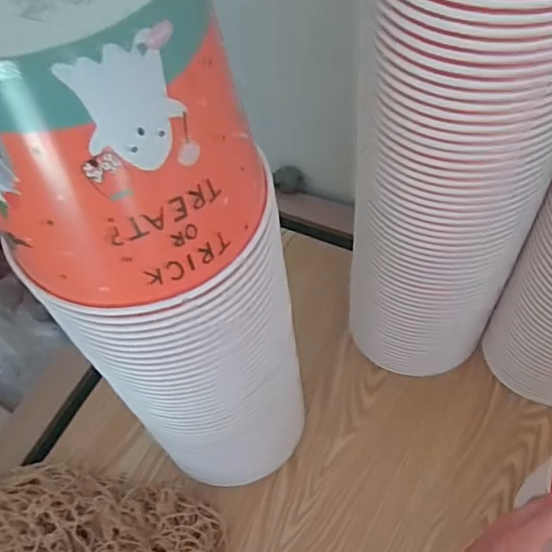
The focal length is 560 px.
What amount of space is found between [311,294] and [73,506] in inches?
14.51

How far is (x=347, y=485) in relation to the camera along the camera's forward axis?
22.49 inches

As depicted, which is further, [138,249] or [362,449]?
[362,449]

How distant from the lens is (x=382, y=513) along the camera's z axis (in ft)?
1.80

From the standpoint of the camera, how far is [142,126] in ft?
0.83

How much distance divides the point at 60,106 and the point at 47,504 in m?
0.41

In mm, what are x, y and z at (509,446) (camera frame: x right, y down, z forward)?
(262, 189, 576)

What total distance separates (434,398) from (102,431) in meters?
0.39

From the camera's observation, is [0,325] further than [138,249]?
Yes

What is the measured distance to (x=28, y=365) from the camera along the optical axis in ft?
3.23

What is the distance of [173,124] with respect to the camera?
0.26m

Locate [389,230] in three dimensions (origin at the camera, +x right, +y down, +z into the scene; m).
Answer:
(0.104, -0.036, 0.511)

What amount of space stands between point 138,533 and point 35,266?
13.71 inches

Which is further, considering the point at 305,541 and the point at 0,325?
the point at 0,325

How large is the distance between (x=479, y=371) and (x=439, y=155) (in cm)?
30.7

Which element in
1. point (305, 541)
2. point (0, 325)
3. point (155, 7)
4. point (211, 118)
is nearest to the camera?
point (155, 7)

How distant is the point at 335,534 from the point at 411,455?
12.2 centimetres

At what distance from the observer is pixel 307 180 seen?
2.714 ft

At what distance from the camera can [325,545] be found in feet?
1.77

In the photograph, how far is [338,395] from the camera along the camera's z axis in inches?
24.90

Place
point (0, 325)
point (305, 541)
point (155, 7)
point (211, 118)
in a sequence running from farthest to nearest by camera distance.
point (0, 325)
point (305, 541)
point (211, 118)
point (155, 7)

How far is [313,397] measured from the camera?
63.4 cm

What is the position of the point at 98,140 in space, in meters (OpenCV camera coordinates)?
(-0.069, -0.050, 0.246)
